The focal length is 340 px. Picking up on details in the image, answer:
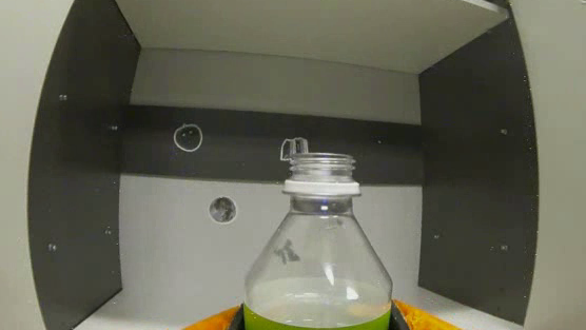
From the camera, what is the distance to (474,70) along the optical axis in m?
0.388

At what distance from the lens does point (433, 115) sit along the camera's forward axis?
1.621 ft

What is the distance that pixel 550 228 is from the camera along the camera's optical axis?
0.824ft

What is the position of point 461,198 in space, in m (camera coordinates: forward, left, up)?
(0.418, -0.229, -0.054)

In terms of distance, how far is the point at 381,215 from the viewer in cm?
50.3

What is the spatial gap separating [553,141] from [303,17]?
0.330 meters

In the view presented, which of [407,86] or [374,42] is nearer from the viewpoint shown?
[374,42]

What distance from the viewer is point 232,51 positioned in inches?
19.03

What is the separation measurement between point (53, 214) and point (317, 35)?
39.8cm

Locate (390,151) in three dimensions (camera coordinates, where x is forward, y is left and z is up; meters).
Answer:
(0.512, -0.153, 0.024)

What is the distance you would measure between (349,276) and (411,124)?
46.3 centimetres

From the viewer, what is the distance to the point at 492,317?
0.323 metres

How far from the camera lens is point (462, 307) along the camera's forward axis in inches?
15.12

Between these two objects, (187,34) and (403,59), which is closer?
(187,34)

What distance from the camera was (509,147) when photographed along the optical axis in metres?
0.327

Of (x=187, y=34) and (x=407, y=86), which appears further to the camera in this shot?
(x=407, y=86)

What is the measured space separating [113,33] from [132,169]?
0.212 metres
